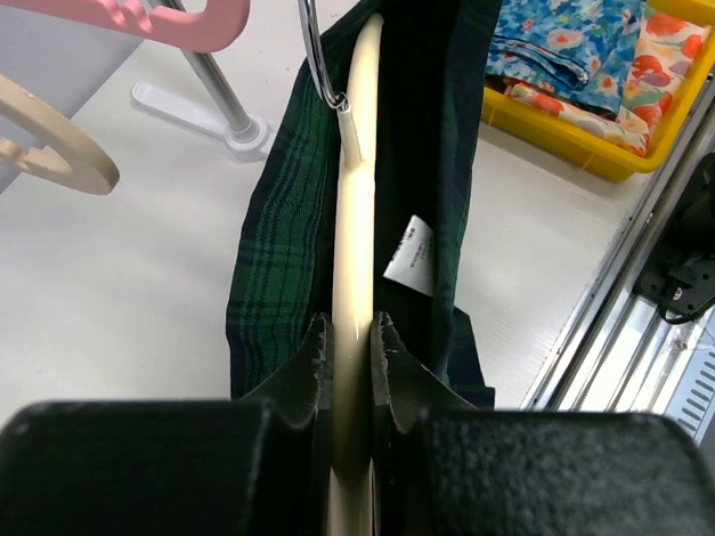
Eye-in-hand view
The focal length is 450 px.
Input: Is the camera closer to the surface at (x=595, y=344) than to the white label? Return JSON.
Output: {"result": false}
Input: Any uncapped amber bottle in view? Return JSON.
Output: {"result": false}
